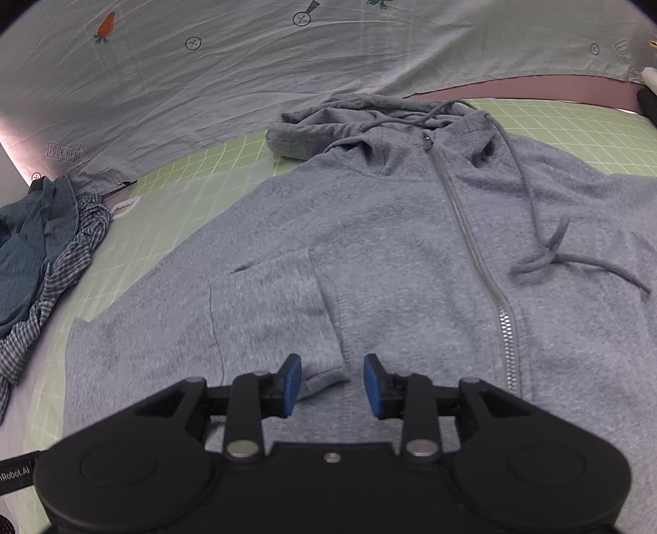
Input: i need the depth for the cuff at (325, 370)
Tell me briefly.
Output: Somewhere near 16 centimeters.
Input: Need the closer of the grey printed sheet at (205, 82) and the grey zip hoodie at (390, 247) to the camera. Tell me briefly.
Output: The grey zip hoodie, I think.
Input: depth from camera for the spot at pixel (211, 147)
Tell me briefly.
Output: Looks like 48 centimeters.
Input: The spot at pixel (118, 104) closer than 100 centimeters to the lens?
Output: Yes
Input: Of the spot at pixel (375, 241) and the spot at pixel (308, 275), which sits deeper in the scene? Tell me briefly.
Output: It would be the spot at pixel (375, 241).
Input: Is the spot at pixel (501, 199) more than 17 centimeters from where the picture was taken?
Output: Yes
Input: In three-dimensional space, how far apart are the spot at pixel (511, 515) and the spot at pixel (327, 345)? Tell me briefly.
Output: Close to 15 centimeters.
